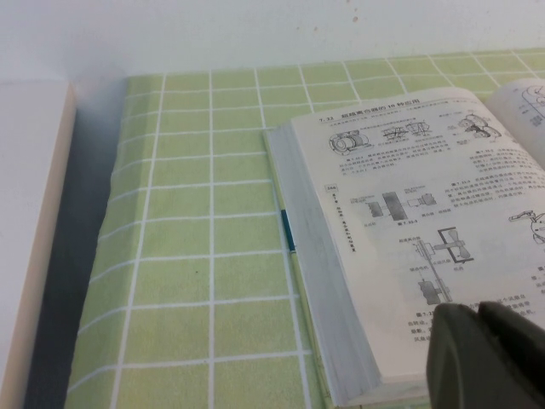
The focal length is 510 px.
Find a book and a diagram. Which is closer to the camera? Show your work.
Book: pixel (411, 193), depth ≈ 36.1 cm
Diagram: pixel (343, 144), depth ≈ 42.2 cm
Compare the depths: 36.1 < 42.2
Closer: book
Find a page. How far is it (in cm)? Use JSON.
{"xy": [517, 104], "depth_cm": 44.5}
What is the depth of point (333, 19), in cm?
56.1
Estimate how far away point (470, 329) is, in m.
0.096
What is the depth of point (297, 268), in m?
0.336
